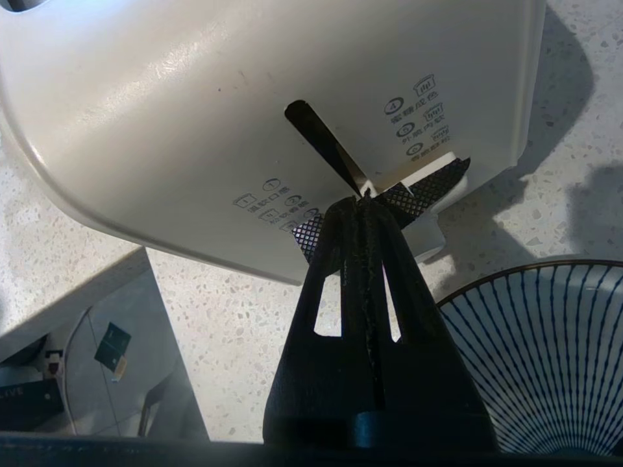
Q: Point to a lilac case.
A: The camera can't see the lilac case from here.
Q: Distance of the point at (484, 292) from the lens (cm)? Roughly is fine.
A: 18 cm
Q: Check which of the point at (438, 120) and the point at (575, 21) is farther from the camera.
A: The point at (575, 21)
